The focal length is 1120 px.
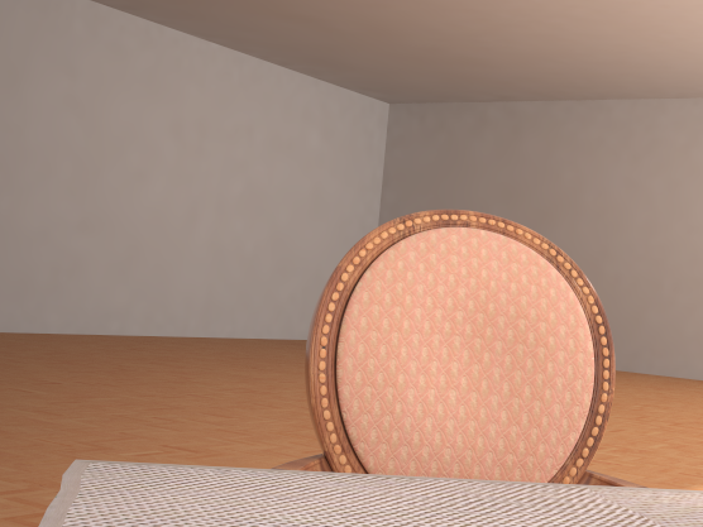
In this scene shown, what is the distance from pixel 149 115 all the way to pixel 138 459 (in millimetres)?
10147

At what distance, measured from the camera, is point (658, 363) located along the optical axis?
51.7 feet

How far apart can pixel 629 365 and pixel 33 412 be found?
1130 cm

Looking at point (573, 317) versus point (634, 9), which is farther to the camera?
point (634, 9)

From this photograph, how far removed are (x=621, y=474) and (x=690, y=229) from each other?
10.7 metres

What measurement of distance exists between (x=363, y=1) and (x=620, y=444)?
6962mm

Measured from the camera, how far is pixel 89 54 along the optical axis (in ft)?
45.2

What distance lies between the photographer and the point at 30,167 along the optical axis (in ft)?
43.4

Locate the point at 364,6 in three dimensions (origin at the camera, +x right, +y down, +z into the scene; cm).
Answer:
(16, -288, 1264)

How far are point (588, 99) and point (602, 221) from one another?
1.87m

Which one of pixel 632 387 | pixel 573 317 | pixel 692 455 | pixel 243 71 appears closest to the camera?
pixel 573 317

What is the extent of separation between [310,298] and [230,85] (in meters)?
3.61

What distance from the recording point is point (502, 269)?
138 cm

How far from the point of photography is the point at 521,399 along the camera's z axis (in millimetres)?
1343

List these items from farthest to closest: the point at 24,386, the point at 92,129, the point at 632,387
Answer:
1. the point at 92,129
2. the point at 632,387
3. the point at 24,386

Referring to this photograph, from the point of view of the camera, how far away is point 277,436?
19.9 ft

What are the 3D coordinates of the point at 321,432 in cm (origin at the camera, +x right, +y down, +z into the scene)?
(-3, 20, 131)

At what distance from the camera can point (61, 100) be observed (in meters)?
13.5

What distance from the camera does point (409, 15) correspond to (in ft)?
42.0

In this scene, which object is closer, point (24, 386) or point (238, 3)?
point (24, 386)

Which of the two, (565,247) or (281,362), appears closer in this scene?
(281,362)

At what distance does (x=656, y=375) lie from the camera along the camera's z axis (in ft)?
50.9

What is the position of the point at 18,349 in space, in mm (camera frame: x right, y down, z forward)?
(-3080, 802, 10726)
